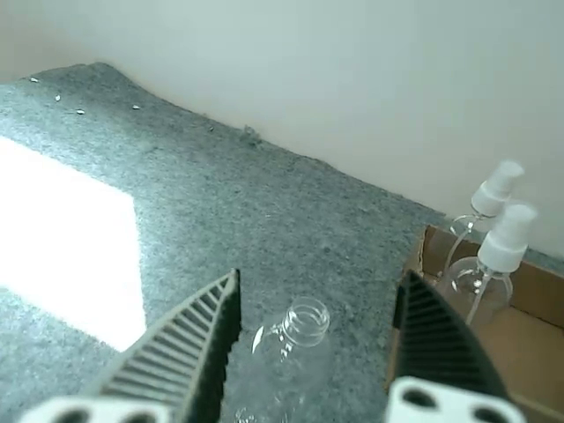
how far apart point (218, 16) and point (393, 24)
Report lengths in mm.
209
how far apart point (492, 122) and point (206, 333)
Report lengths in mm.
440
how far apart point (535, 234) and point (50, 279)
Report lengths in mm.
514
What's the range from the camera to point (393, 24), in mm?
421
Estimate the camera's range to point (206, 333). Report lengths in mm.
98
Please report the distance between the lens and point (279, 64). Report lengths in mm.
489
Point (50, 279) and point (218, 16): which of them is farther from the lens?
point (218, 16)
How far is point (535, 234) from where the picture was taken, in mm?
482
